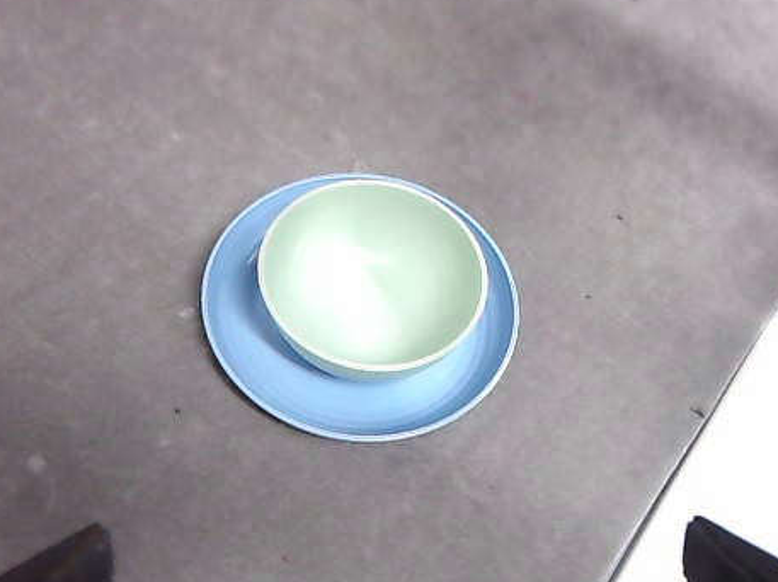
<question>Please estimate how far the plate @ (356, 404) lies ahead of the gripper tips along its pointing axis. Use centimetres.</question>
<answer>32.5</answer>
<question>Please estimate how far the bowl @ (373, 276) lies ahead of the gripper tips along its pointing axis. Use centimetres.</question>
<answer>39.4</answer>
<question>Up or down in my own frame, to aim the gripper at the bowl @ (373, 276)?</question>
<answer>down</answer>
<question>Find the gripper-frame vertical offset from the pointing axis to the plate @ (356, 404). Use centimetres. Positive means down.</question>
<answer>12.1</answer>
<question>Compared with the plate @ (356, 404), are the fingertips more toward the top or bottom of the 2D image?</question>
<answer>bottom</answer>
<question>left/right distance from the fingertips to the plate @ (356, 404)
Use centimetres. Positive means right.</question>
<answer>-2.8</answer>
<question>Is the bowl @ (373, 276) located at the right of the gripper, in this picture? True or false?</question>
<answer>false</answer>
